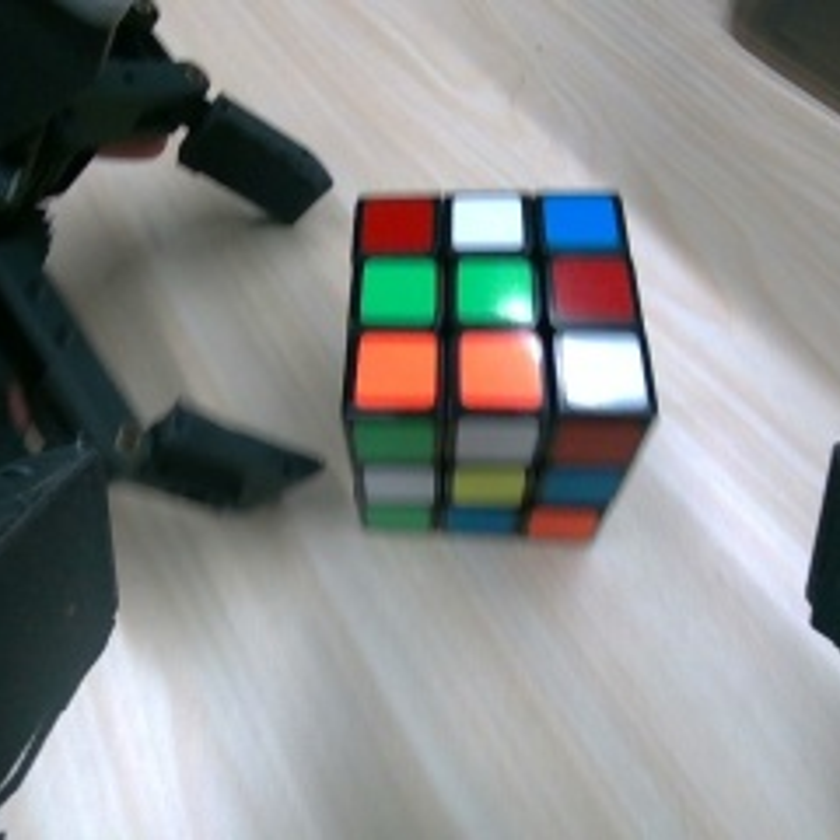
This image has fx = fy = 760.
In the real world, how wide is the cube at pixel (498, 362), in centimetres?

6 centimetres

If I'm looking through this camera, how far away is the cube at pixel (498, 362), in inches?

5 inches

